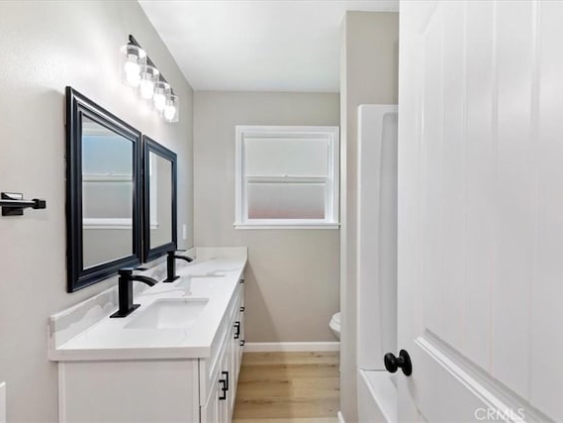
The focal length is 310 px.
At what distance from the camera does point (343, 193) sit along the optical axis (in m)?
1.94

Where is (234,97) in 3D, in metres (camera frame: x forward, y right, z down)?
(3.05, -0.46, -1.11)

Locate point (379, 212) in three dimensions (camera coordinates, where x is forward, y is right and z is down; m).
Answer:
(1.78, 0.55, 0.01)

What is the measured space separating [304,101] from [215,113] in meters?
0.88

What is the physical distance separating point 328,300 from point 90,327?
223 cm

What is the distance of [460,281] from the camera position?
67 centimetres

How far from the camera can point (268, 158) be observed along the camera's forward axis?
3.16 m

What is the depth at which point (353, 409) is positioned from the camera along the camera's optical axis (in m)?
1.93

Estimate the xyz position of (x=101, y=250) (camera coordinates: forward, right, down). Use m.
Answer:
(1.35, -0.79, 0.17)

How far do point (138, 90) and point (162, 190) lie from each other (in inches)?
27.9

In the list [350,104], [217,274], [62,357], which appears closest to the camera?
[62,357]

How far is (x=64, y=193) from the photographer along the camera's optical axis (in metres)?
1.11

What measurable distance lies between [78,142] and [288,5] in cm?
139

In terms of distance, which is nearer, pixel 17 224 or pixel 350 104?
pixel 17 224

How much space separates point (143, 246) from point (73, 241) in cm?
73

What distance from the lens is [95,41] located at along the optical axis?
1.31 metres

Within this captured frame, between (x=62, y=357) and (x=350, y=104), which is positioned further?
(x=350, y=104)

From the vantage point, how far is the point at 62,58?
3.60 ft

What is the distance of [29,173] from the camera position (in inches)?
36.7

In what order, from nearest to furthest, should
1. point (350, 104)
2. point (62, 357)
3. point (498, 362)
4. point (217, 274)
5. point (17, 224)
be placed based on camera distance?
1. point (498, 362)
2. point (17, 224)
3. point (62, 357)
4. point (350, 104)
5. point (217, 274)

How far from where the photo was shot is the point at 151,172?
198 cm

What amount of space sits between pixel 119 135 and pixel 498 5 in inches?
59.9
